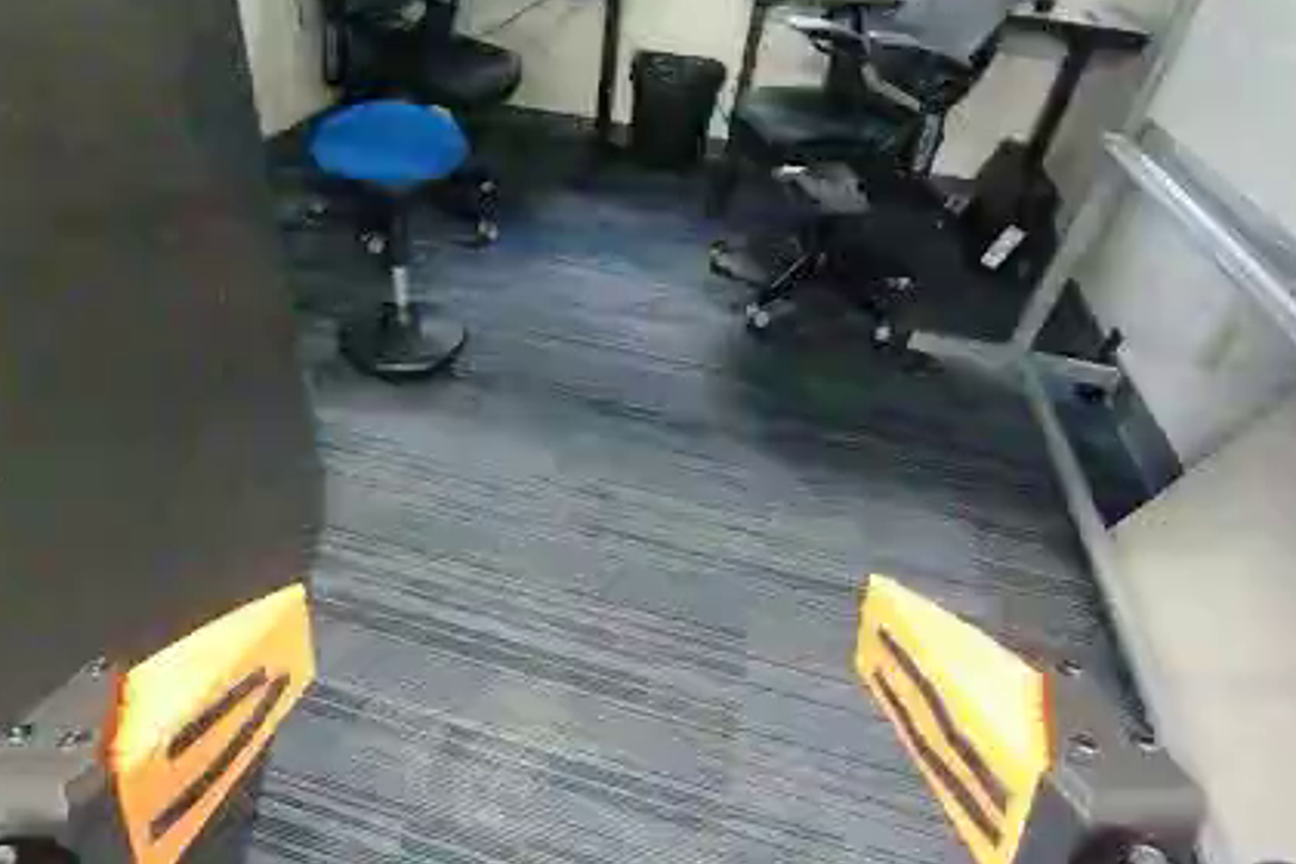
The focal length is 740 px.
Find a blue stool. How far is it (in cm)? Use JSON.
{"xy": [381, 146], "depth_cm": 149.3}
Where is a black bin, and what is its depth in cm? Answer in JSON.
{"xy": [677, 91], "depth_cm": 285.9}
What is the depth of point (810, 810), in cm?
106.7
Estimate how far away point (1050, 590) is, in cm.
141.6
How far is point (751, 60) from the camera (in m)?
2.810
